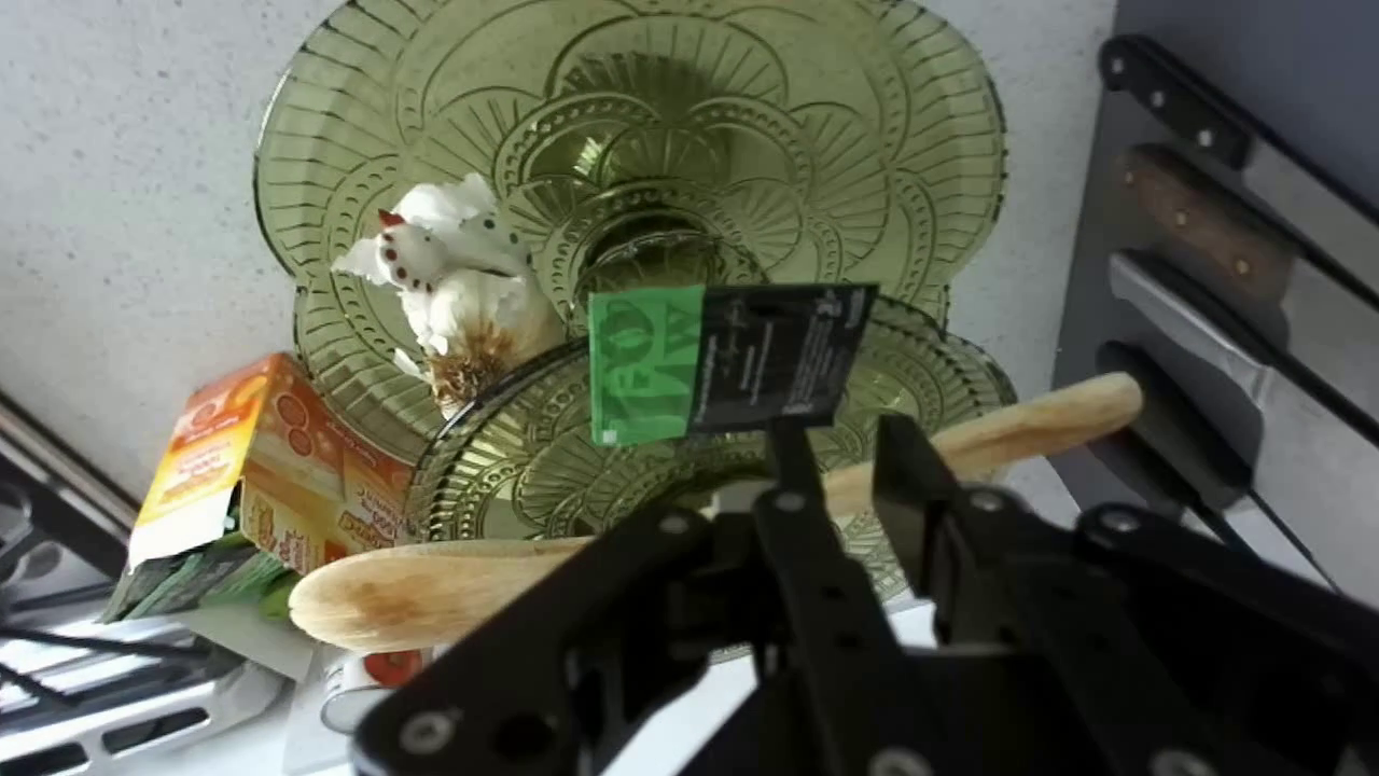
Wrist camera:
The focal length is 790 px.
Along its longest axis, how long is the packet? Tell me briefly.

In the real world, the longest dimension of the packet is about 3.0 inches.

